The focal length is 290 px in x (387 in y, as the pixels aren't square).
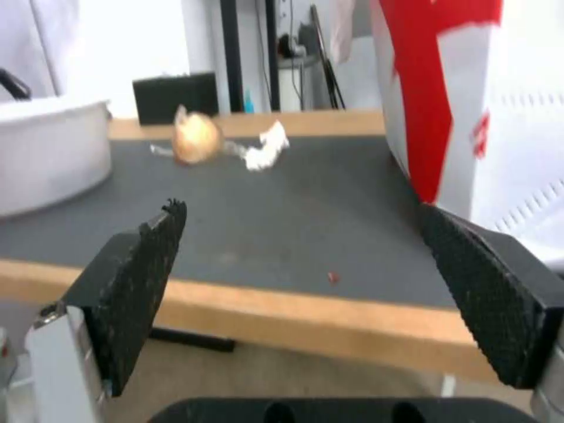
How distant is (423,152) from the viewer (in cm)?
24.6

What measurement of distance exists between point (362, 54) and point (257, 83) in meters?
1.67

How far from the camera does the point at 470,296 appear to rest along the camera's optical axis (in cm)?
9.4

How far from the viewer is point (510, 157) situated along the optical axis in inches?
7.63

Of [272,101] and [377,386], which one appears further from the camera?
[272,101]

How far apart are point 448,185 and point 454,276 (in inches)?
5.56

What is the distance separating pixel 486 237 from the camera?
9.3 centimetres

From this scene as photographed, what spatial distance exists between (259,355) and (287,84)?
125.5cm

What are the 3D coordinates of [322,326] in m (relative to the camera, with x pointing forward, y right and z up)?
(0.208, 0.029, -0.064)

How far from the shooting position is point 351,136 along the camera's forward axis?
56.0 cm

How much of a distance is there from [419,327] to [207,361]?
116.5cm

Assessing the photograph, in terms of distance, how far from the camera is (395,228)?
0.28m

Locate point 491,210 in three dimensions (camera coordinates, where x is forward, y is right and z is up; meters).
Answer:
(0.206, 0.152, -0.001)

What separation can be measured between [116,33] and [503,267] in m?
1.09

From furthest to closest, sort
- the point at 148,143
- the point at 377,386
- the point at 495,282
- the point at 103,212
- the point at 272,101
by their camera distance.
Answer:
the point at 272,101 → the point at 377,386 → the point at 148,143 → the point at 103,212 → the point at 495,282

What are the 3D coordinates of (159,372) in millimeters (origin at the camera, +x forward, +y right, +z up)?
(1176, -511, -509)

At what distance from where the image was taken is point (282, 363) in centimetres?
115.4

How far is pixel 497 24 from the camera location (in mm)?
178

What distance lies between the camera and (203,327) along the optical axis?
0.776 feet

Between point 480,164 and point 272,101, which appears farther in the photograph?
point 272,101

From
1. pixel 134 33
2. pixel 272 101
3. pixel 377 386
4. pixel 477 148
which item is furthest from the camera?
pixel 272 101

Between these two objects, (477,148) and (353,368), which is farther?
(353,368)

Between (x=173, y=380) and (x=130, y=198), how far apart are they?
0.94 metres
